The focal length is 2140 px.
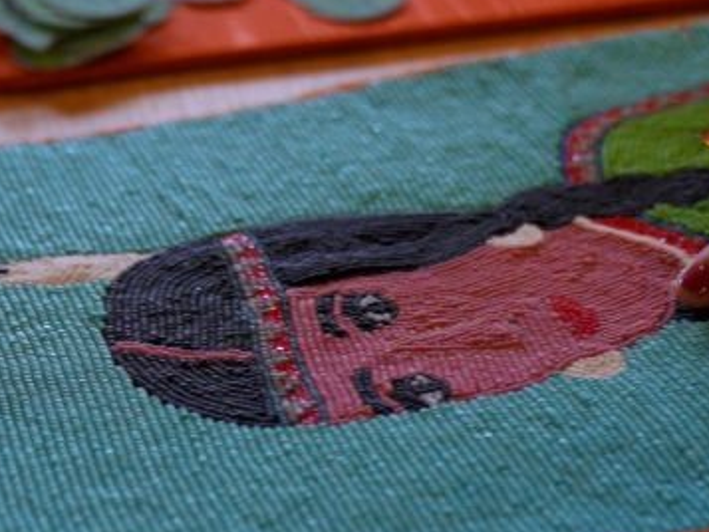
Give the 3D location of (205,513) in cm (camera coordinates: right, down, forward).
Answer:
(-5, 8, 74)

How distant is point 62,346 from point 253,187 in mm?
161

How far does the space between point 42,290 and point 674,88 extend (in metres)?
0.35

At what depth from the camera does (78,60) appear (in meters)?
1.15

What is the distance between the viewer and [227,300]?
88 cm

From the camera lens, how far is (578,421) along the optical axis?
0.78 m

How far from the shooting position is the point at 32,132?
3.59ft

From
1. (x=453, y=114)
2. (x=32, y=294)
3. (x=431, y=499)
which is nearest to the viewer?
(x=431, y=499)

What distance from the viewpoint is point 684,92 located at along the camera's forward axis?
41.5 inches

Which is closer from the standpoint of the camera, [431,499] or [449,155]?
[431,499]

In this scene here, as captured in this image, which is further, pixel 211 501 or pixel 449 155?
pixel 449 155

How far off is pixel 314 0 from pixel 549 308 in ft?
1.28

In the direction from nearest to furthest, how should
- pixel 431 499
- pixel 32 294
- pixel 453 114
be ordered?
pixel 431 499 → pixel 32 294 → pixel 453 114

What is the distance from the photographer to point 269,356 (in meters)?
0.84

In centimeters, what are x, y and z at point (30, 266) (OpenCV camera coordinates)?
(-13, 0, 91)

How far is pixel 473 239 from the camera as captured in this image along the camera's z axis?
0.92m

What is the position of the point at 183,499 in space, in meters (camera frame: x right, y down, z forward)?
(-0.06, 0.08, 0.75)

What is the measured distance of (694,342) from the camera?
828mm

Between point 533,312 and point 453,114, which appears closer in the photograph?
point 533,312

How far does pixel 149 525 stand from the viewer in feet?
2.41

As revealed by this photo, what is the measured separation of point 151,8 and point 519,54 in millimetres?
219

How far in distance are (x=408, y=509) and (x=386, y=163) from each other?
0.29 m

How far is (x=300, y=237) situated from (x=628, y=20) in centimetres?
33
